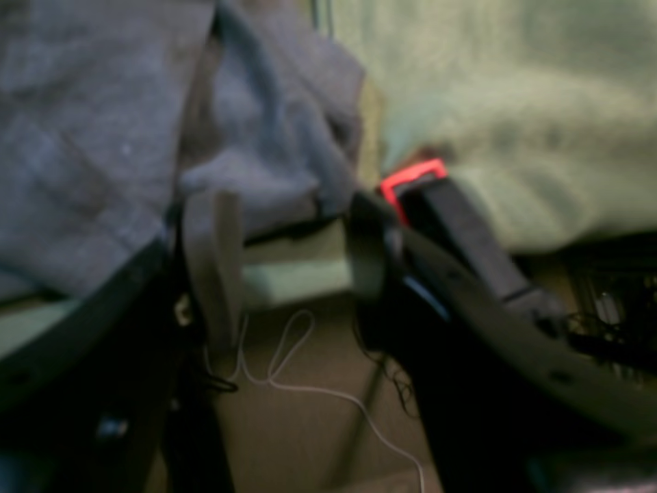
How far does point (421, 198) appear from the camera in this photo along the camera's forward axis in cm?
15.0

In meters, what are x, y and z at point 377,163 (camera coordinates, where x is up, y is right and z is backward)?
(0.037, 0.021, -0.169)

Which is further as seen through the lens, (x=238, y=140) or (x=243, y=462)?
(x=243, y=462)

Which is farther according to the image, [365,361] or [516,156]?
[365,361]

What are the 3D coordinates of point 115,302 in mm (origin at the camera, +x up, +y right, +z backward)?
(-11, -42, -69)

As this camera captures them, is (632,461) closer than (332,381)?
Yes

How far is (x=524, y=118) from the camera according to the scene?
0.178 metres

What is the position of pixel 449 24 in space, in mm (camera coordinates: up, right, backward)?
(103, 55, -179)

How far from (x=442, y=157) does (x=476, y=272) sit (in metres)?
0.061

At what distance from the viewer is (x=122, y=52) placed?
14.0 cm

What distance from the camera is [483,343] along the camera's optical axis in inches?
2.54

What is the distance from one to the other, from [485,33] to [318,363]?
79.6 cm

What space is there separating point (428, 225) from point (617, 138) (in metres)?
0.106

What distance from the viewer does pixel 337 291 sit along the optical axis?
16.6cm

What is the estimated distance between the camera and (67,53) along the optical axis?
13.8 cm

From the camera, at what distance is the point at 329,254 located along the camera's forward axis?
0.165 meters

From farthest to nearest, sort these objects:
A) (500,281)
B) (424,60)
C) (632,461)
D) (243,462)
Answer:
(243,462) > (424,60) > (500,281) > (632,461)

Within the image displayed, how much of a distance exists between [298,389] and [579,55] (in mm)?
821

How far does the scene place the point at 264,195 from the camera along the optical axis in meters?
0.141

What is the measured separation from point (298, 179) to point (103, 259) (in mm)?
86

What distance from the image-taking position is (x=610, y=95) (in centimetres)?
18.3

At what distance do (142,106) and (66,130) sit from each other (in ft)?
0.107

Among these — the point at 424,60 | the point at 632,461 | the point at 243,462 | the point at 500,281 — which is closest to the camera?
the point at 632,461
